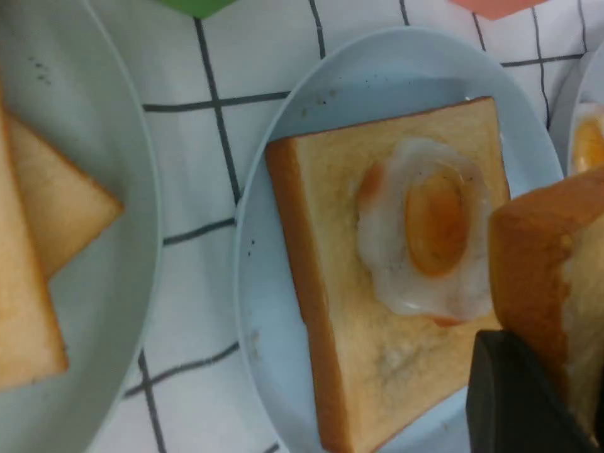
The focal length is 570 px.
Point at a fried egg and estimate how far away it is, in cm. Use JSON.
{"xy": [427, 233], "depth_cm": 22.3}
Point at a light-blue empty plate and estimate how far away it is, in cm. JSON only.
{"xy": [371, 76], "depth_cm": 23.4}
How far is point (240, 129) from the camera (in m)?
0.204
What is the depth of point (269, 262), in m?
0.204
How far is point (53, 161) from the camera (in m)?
0.144
